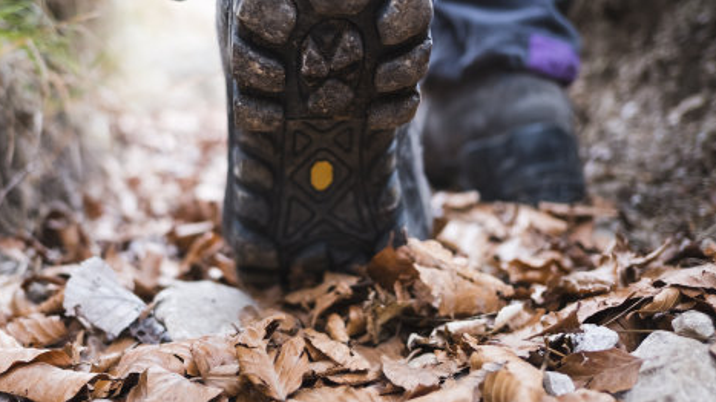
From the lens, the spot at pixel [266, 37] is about 343 mm away.
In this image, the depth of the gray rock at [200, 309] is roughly 405 mm.
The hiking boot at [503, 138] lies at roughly 553 mm from the camera.
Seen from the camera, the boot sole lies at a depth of 363 mm.
